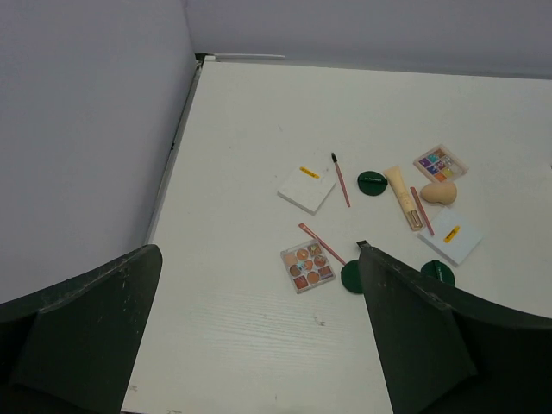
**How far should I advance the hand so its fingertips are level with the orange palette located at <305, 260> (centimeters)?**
19.9 cm.

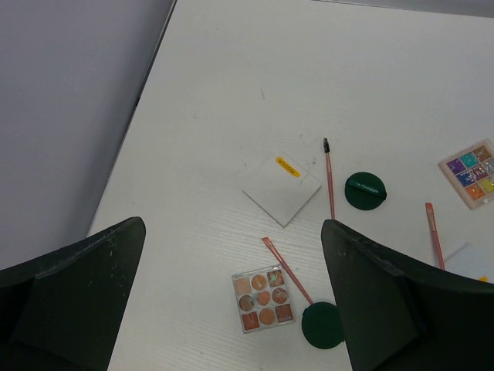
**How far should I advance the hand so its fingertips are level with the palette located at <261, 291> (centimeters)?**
5.8 cm.

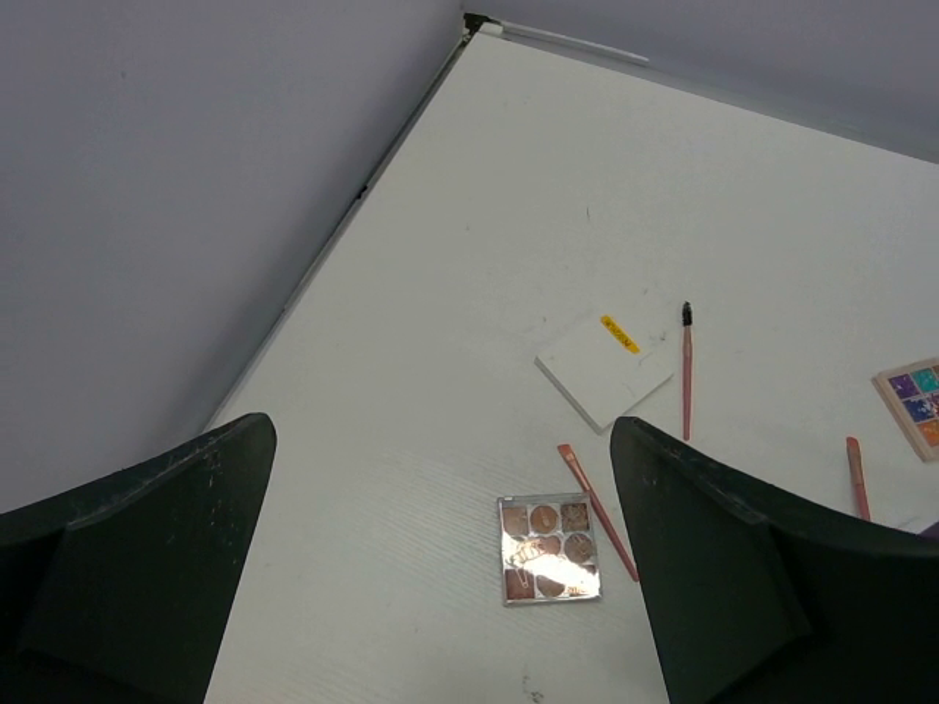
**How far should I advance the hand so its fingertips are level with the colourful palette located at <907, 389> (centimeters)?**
17.7 cm.

